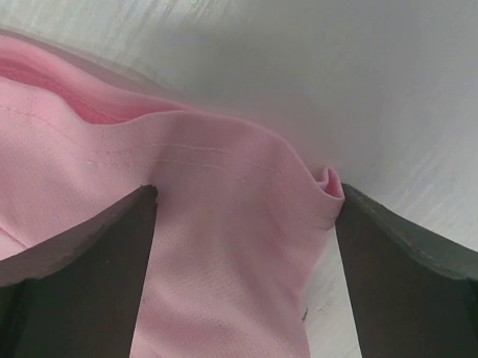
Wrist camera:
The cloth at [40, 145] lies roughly 0.073 meters from the fingertips.
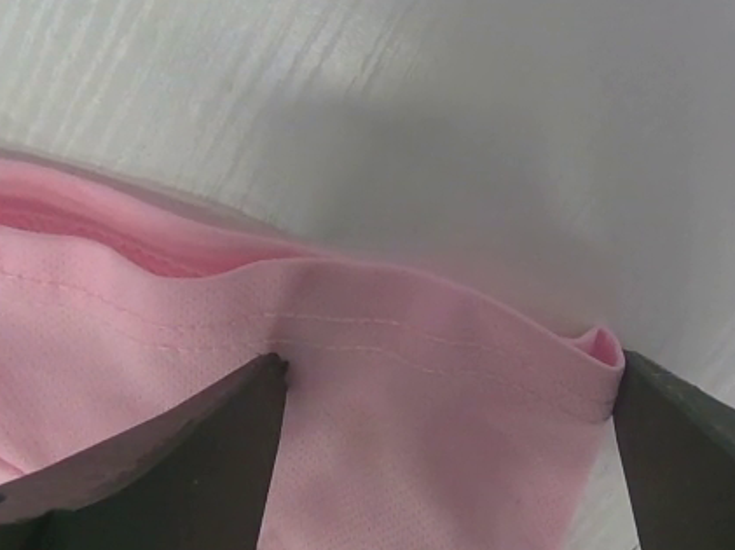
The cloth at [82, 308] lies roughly 0.078 meters from the fingertips.
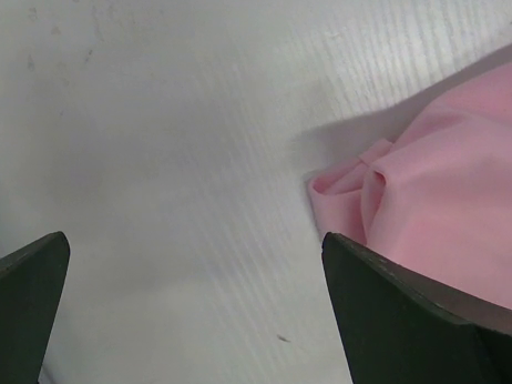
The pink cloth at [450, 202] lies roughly 0.117 meters from the fingertips.
